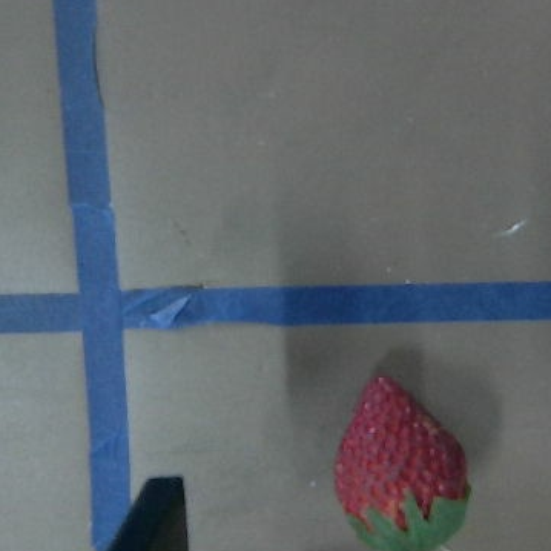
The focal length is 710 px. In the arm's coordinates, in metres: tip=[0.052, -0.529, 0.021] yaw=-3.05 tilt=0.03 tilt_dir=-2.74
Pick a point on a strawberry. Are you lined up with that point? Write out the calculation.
Strawberry: pixel (401, 484)
Where the gripper would land: (398, 489)
Gap right in the image ≈ 0.000 m
Gap up in the image ≈ 0.002 m
Image right, in the arm's axes = (cos(yaw), sin(yaw)) = (cos(-3.05), sin(-3.05)) = (-0.996, -0.091)
Image up, in the arm's axes = (-sin(yaw), cos(yaw)) = (0.091, -0.996)
Move = gap right × image right + gap up × image up = 0.000 × (-0.996, -0.091) + 0.002 × (0.091, -0.996) = (0.000, -0.002) m
New position = tip + move = (0.052, -0.529) + (0.000, -0.002) = (0.052, -0.531) m
Length of the move = √(0.000² + (-0.002)²) = 0.002 m
Lined up (within 0.02 m)? 0.002 < 0.02, so yes
